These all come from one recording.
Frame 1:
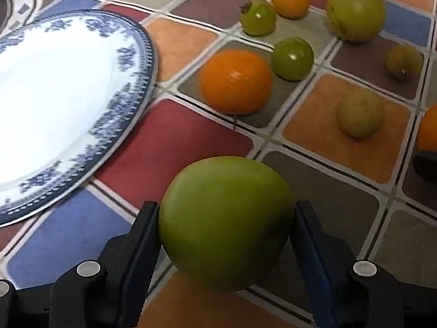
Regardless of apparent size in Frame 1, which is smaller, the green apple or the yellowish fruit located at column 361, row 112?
yellowish fruit
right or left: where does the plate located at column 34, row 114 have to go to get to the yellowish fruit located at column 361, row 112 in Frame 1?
right
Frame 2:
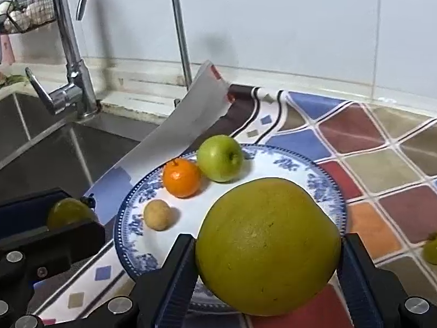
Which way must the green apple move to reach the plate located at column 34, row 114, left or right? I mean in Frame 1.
left
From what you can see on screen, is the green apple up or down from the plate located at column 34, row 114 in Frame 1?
down
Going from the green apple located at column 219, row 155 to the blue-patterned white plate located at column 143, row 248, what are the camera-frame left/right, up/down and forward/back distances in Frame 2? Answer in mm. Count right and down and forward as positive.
[-61, +82, -62]
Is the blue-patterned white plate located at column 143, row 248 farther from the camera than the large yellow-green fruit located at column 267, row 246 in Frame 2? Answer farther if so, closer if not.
farther
